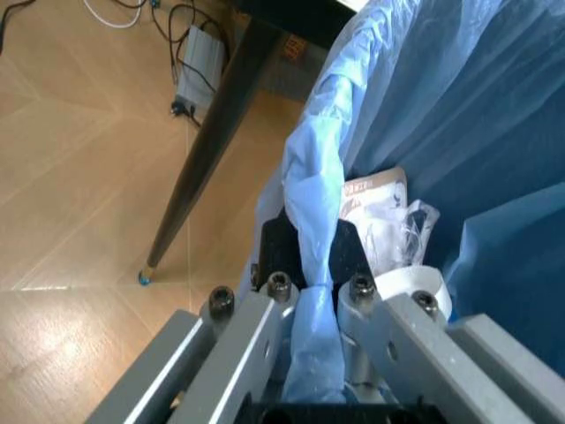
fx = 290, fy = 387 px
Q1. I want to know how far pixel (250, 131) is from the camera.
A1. 108.6 cm.

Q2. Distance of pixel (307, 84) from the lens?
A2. 120.3 cm.

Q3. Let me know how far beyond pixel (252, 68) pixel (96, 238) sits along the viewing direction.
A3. 41.4 cm.

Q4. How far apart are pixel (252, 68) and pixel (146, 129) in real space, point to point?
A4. 68.5 cm.

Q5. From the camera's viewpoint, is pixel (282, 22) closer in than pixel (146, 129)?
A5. Yes.

